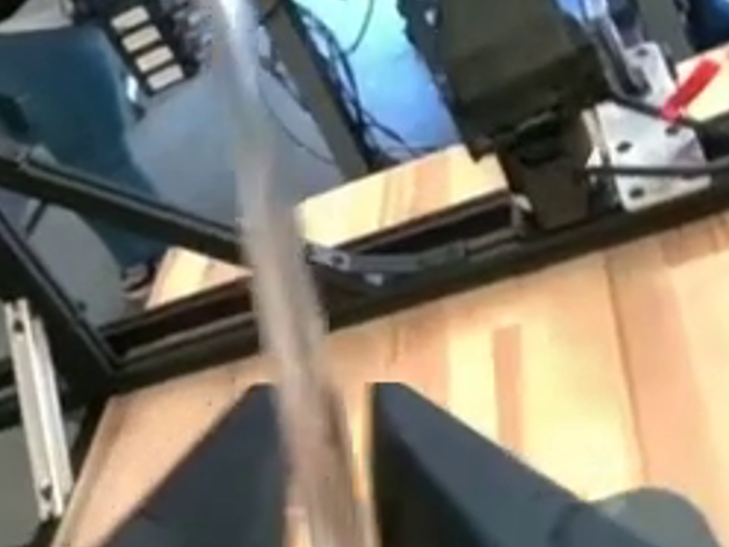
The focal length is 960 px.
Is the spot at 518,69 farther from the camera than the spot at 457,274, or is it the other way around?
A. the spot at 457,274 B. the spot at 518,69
A
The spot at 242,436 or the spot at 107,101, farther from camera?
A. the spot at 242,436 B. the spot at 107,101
B
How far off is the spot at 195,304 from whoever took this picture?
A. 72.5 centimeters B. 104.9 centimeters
A
